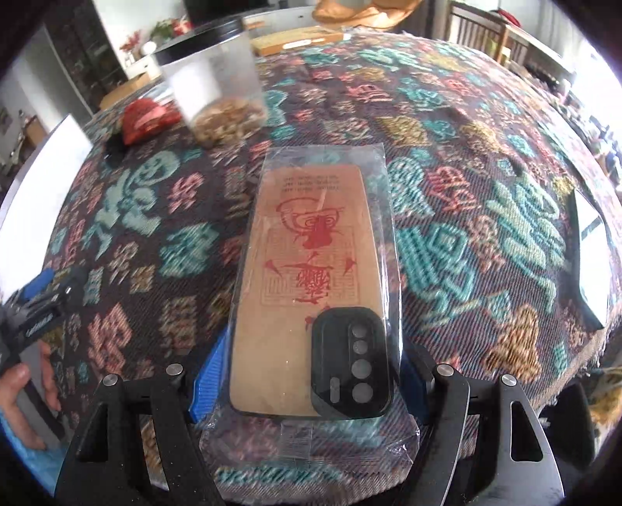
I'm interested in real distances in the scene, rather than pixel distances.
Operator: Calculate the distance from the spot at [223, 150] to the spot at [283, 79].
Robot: About 155 millimeters.
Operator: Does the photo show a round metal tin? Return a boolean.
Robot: False
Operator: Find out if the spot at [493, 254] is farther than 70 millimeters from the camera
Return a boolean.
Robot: True
